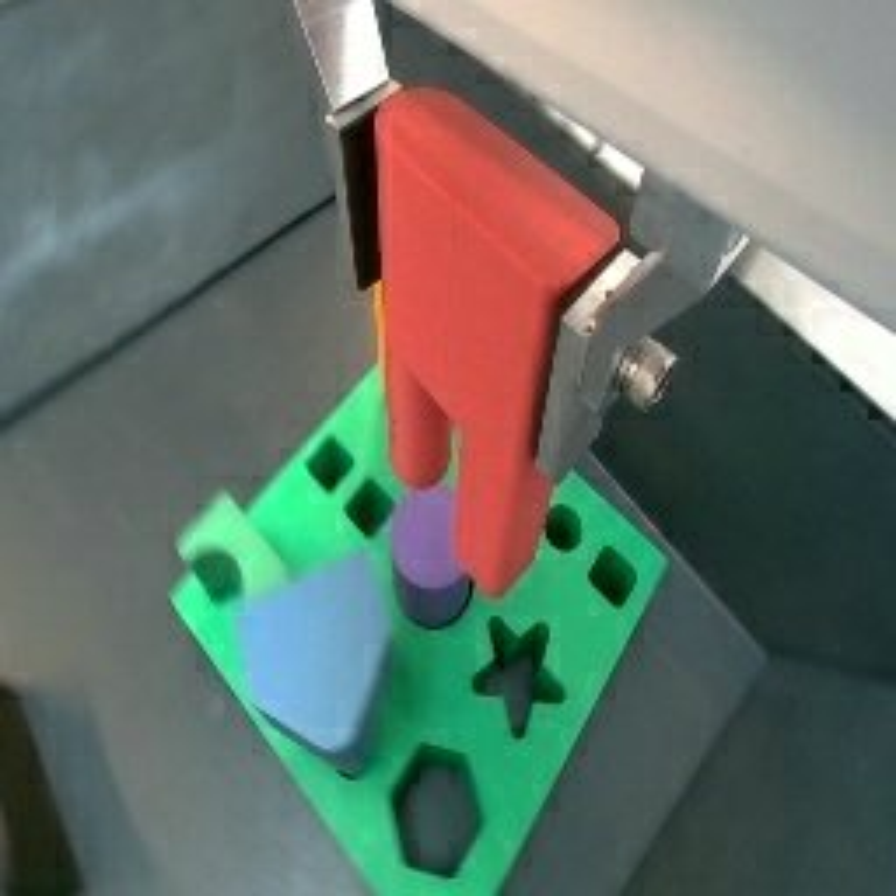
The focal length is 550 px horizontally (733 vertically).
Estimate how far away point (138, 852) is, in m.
0.330
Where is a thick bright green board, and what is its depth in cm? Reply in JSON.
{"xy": [582, 558], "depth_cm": 36.1}
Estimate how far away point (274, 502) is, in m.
0.371
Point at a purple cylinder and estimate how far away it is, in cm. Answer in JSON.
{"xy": [432, 582], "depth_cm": 29.9}
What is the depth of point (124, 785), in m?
0.344
